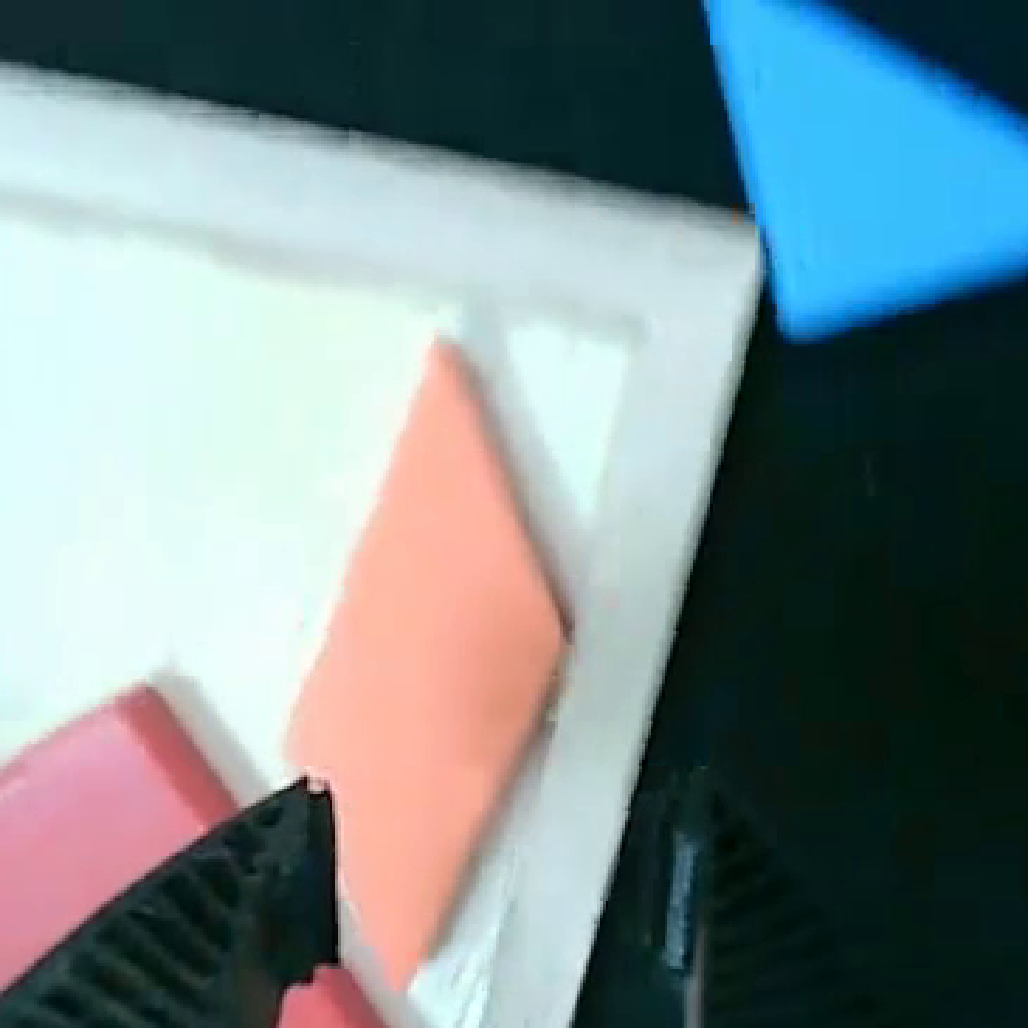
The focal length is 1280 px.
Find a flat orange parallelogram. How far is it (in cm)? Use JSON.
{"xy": [432, 632], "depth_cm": 14.7}
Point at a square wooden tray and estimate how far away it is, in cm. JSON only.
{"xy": [671, 564], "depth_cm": 14.0}
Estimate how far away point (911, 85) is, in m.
0.122
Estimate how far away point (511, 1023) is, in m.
0.156
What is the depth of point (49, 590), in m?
0.153
